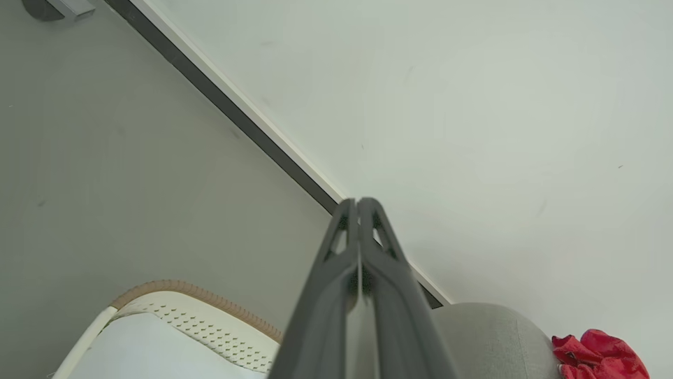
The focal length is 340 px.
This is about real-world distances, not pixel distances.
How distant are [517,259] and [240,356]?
0.69 metres

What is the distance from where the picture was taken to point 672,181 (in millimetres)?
597

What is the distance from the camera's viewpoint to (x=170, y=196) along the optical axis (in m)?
0.53

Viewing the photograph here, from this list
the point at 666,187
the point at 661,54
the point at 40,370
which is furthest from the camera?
the point at 666,187

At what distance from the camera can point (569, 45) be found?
474 mm

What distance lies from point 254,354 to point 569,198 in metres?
0.64

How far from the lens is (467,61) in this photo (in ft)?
1.71

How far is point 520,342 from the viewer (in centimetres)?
57.0

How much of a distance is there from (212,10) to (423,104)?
39.1cm

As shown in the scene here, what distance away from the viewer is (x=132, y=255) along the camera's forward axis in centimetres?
46.3

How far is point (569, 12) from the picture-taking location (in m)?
0.44

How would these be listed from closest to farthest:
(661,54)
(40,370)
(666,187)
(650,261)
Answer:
(40,370) → (661,54) → (666,187) → (650,261)

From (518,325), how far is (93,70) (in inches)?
31.57

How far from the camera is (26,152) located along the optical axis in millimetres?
409

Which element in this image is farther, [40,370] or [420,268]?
[420,268]

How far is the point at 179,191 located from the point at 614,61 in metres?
0.70

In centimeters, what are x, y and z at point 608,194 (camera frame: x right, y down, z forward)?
(53.4, 1.0, 64.6)

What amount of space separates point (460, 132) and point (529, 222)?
288 millimetres

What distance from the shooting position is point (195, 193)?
0.56 m

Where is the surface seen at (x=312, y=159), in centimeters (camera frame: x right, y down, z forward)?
(-5.3, -6.4, 72.5)

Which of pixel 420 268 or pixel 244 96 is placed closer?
pixel 244 96

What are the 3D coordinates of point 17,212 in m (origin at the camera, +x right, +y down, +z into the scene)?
(-0.359, 0.027, 0.386)
